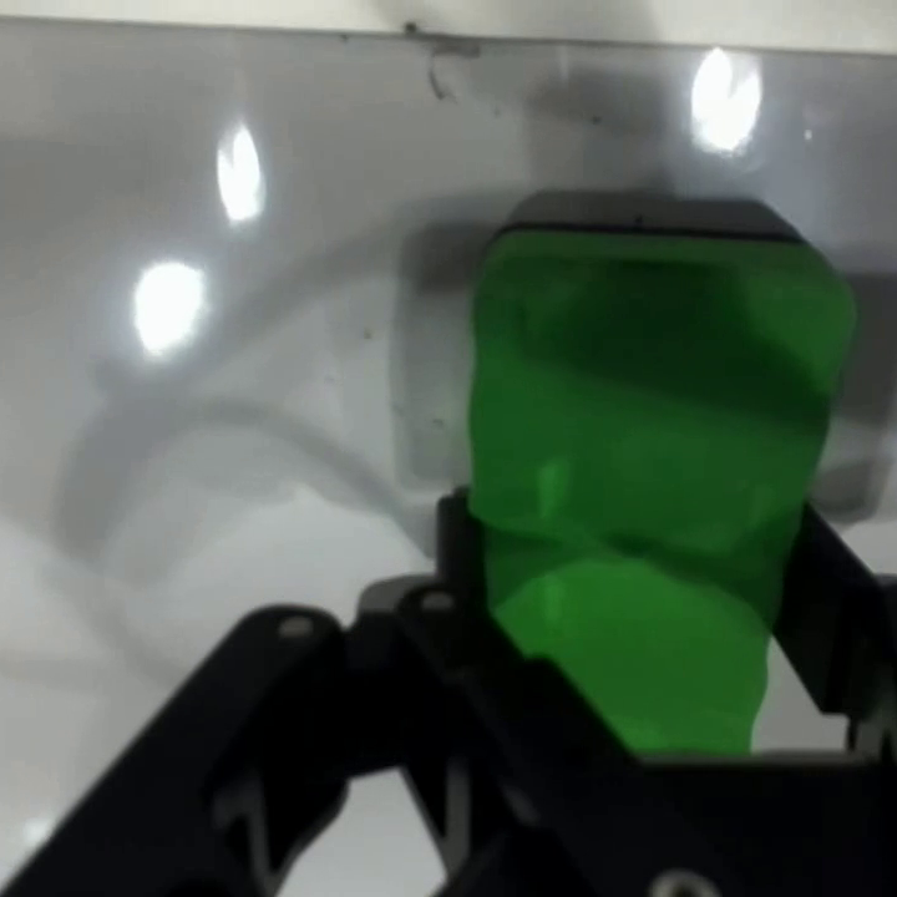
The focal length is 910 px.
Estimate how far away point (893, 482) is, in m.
0.165
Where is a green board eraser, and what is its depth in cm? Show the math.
Location: (655, 361)
Edge pixels: (472, 481), (808, 497)
Apparent size = √((808 - 472)² + (497 - 481)²) = 336 px
True size ≈ 5.2 cm
Depth = focal length × true size / apparent size = 910 × 5.2 / 336 = 14.1 cm
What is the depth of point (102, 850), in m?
0.082
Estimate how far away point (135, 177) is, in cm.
14.1
